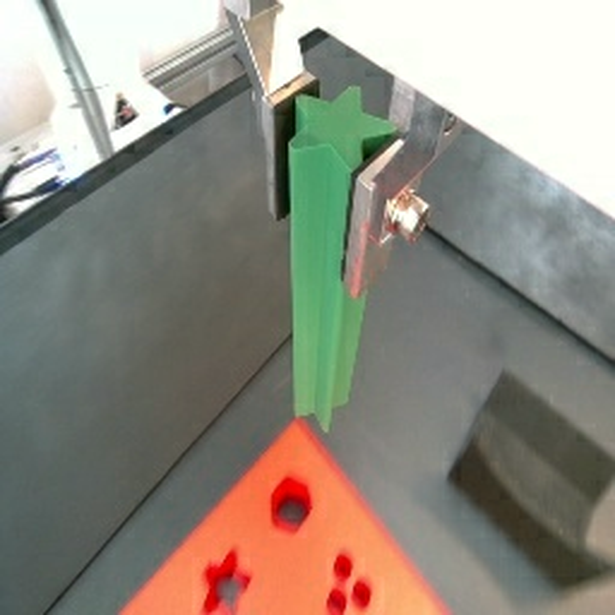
### The spot at [486, 152]: how much farther than the spot at [275, 524]? In mm, please. A rough figure will do. Digits only.
187

### Give me the range from the camera to the spot at [351, 512]. In mm, please. A rough figure will do. Digits only.
320

### Could you work out the distance between the spot at [532, 402] and the spot at [224, 130]? In mm, please. A rough figure will do. Digits only.
392

